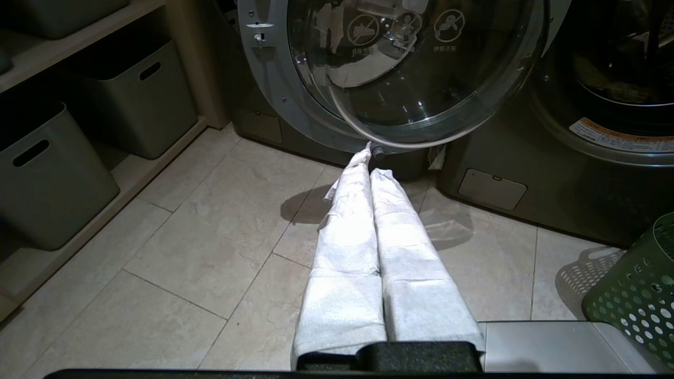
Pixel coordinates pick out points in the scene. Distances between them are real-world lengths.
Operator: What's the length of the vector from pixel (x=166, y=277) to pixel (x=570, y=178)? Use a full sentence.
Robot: The real-world distance between pixel (x=166, y=277) and pixel (x=570, y=178) is approximately 106.5 centimeters.
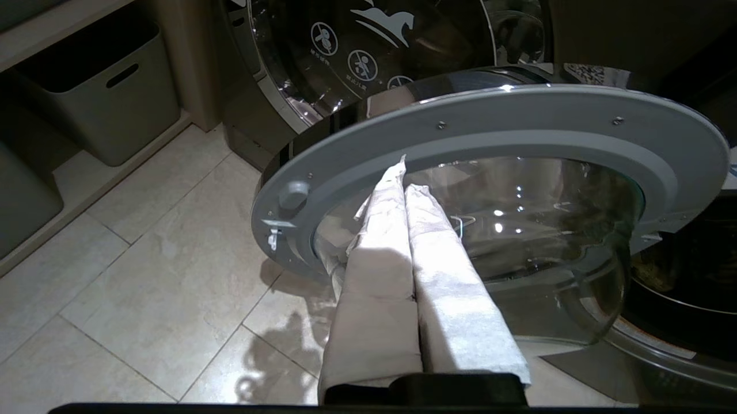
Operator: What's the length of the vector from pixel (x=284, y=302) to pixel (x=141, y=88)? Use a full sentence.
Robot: The real-world distance between pixel (x=284, y=302) and pixel (x=141, y=88) is approximately 61.3 centimeters.
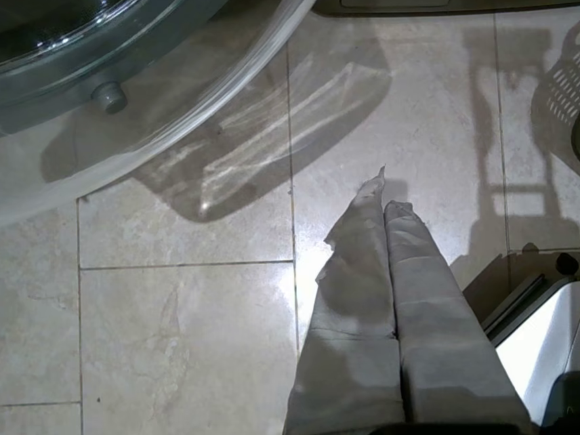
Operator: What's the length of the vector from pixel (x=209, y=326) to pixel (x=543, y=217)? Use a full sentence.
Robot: The real-world distance between pixel (x=209, y=326) and pixel (x=543, y=217) is approximately 55.2 centimeters.
